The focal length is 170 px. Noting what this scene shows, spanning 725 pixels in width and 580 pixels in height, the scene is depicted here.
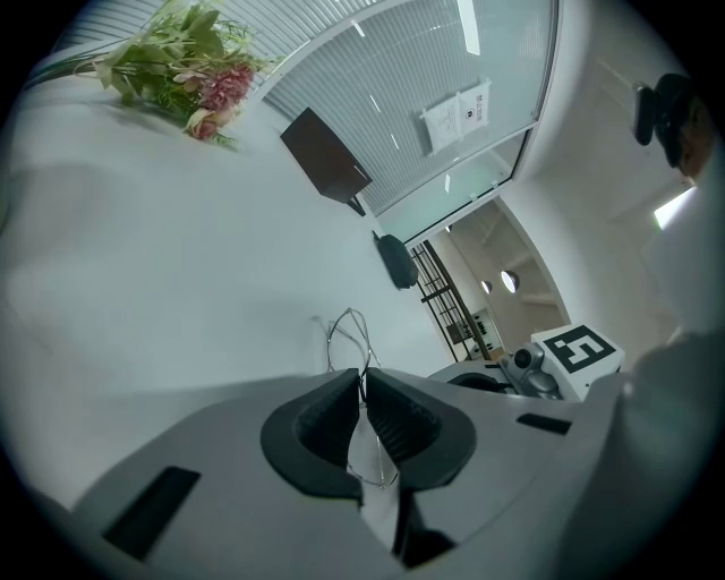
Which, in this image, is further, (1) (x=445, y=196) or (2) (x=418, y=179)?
(1) (x=445, y=196)

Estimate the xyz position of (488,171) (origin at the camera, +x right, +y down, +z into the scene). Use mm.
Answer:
(1362, -1229, 1348)

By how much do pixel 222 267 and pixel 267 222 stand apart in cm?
7.8

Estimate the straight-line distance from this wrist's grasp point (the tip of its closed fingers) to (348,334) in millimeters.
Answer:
65

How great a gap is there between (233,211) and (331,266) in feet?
0.405

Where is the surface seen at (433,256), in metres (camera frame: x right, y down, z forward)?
(1.008, -0.426, 2.230)

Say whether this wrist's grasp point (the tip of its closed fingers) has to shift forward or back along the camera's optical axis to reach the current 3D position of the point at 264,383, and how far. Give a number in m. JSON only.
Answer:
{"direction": "back", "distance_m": 0.027}

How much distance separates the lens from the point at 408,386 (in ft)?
0.251

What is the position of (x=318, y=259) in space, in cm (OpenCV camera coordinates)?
(-4.8, -3.2, 19.7)

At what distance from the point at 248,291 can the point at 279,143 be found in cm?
36.6

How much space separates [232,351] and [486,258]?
5121 mm

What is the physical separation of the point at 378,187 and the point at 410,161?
10.35 inches

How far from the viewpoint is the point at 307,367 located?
0.113 m

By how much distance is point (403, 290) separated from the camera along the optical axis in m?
0.468

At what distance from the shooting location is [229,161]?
0.450 feet

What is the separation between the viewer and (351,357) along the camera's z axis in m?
0.158

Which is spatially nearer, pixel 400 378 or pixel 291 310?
pixel 400 378

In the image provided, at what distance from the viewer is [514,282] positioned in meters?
3.016

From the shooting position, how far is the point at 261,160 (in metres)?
0.193

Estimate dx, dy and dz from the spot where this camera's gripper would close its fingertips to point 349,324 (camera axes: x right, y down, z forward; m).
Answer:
(-0.019, -0.013, 0.073)

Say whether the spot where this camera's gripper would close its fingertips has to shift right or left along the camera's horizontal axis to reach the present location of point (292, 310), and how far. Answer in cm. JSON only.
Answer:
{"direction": "left", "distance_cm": 6.1}

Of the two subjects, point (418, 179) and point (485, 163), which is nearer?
point (418, 179)

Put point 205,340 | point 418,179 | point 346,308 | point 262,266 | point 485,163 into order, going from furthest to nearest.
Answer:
1. point 485,163
2. point 418,179
3. point 346,308
4. point 262,266
5. point 205,340

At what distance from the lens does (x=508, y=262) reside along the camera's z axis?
324.6 cm

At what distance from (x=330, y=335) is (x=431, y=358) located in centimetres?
32.5

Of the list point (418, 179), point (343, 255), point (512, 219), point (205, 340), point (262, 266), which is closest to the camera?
point (205, 340)

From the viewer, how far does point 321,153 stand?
0.288 metres
